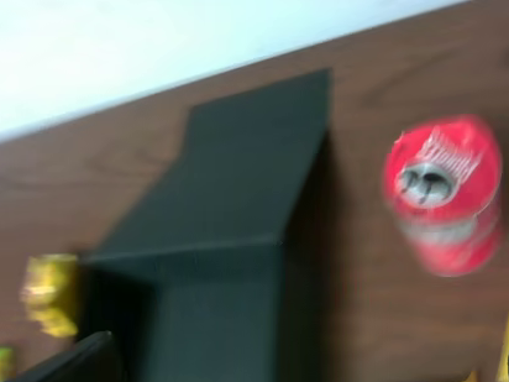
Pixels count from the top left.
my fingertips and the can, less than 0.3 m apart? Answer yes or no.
yes
